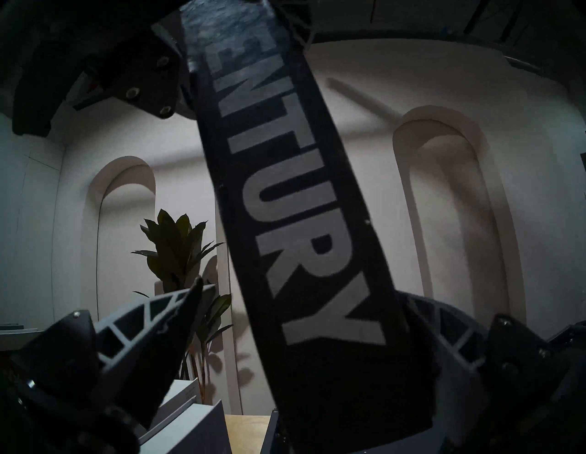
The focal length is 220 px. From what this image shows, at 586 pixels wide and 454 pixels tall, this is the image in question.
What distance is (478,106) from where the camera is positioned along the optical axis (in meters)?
1.482

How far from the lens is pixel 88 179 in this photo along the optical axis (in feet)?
5.706

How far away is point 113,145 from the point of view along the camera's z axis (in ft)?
5.819

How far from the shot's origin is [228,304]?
1.355 m

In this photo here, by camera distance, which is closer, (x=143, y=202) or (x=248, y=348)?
(x=248, y=348)

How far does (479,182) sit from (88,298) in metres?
3.378

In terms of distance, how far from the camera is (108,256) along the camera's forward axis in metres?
1.780

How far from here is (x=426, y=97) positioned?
5.057ft

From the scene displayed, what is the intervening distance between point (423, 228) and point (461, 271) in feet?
1.358

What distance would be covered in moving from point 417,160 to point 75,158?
122.84 inches

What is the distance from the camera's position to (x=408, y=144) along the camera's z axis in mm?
1689

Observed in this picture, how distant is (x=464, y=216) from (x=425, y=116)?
2.799ft

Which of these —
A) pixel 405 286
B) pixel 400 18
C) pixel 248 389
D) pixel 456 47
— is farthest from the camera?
pixel 400 18

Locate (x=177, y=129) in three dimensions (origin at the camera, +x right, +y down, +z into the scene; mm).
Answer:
(-918, -806, 1718)

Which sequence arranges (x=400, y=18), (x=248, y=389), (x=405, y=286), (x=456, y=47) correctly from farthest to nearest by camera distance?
1. (x=400, y=18)
2. (x=456, y=47)
3. (x=248, y=389)
4. (x=405, y=286)

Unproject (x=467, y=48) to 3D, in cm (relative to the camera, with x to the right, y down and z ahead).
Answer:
(169.5, -172.3, 160.5)

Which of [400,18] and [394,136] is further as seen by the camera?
[400,18]

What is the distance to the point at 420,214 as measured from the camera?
1580mm

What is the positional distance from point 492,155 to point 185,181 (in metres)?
2.301

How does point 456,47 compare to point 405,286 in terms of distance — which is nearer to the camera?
point 405,286

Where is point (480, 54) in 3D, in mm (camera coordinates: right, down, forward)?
(1839, -1685, 1581)

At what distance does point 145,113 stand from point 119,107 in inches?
15.68

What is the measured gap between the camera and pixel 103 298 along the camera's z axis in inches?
67.39
